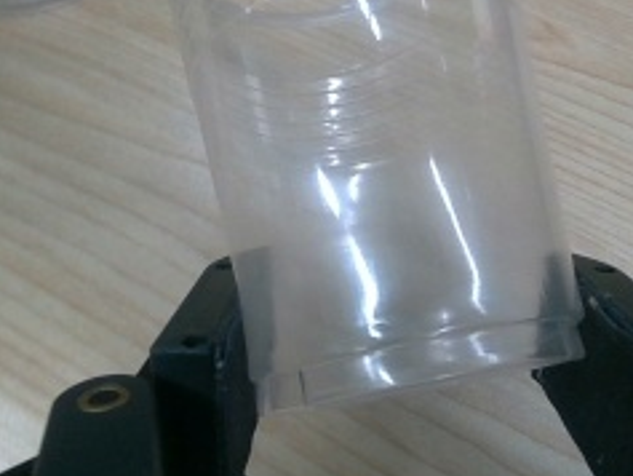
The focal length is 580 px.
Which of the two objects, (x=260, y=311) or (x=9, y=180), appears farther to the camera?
(x=9, y=180)

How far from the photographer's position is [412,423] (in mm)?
142

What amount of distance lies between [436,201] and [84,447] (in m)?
0.051

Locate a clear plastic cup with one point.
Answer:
(385, 177)

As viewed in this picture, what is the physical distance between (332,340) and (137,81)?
13.3cm

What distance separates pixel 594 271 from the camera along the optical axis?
8.9 centimetres

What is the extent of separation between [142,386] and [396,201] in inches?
1.55

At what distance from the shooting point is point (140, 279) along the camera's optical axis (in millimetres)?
156

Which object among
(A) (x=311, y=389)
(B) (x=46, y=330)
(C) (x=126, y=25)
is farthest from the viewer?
(C) (x=126, y=25)

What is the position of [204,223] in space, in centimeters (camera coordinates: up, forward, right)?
(0.4, 16.3, -3.1)

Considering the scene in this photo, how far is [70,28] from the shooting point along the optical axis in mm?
188

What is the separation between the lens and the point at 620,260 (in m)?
0.160

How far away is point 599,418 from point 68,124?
0.158 metres

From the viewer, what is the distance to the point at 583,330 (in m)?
0.083

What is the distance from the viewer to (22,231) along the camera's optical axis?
0.528ft

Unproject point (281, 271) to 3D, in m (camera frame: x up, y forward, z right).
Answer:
(-0.005, 0.080, -0.005)

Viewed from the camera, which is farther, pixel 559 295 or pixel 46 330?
pixel 46 330

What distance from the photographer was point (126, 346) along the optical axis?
0.489ft
